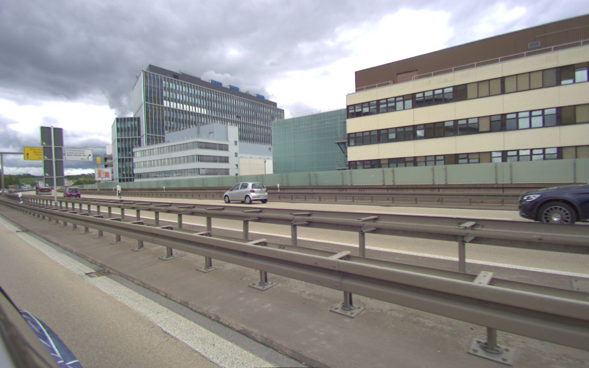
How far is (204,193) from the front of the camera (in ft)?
101

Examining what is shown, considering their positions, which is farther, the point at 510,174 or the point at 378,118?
the point at 378,118

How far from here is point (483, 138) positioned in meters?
37.0

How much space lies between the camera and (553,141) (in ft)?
109

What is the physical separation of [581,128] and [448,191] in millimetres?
27066

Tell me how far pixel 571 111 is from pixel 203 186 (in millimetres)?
39854

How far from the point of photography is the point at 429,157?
40.7 metres

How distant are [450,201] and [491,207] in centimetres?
272

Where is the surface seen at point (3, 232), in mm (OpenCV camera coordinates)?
(-10175, 1704, 10889)

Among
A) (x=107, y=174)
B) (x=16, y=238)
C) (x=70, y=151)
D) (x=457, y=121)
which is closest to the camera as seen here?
(x=16, y=238)

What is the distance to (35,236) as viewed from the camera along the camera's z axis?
9.66 m

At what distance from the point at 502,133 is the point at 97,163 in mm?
69861

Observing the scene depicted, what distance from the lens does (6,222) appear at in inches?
564

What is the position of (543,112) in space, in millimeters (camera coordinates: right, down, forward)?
(28005, -7596, 33761)

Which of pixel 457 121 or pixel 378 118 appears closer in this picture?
pixel 457 121

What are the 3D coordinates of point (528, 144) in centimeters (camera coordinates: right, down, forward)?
(2683, -421, 3443)

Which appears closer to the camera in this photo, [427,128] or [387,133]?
[427,128]

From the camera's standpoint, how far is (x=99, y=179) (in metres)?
62.9

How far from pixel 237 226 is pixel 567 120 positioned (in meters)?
39.8

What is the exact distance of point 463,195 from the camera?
49.5 ft

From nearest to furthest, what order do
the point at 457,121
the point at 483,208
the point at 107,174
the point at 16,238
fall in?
the point at 16,238, the point at 483,208, the point at 457,121, the point at 107,174

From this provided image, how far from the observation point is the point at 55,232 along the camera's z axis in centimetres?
989

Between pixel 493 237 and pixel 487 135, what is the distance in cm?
3972
